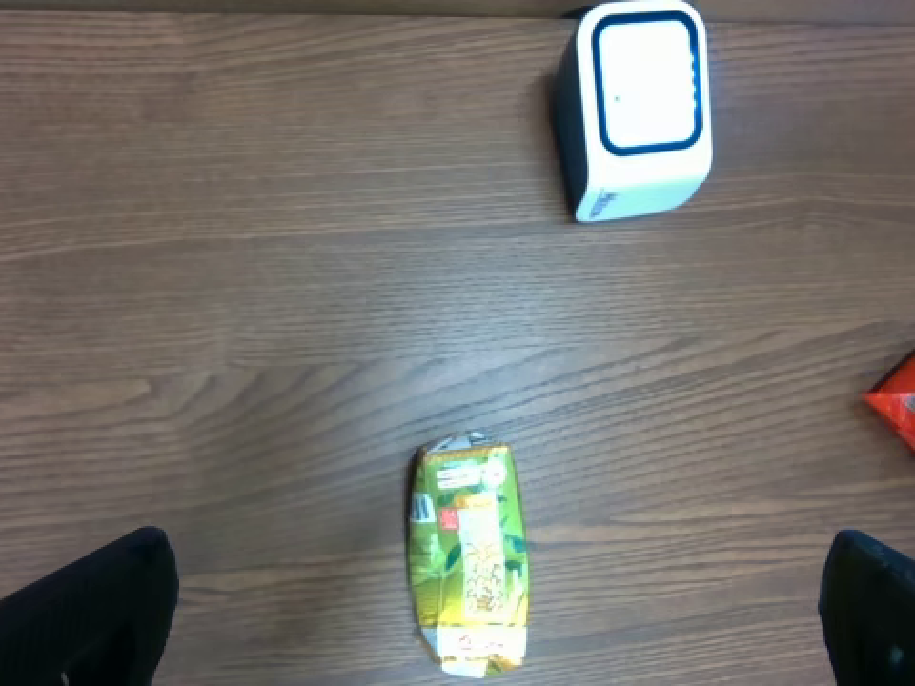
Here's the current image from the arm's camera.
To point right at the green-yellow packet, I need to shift 1.3 cm to the left and 20.9 cm down.
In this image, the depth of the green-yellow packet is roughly 37.0 cm.
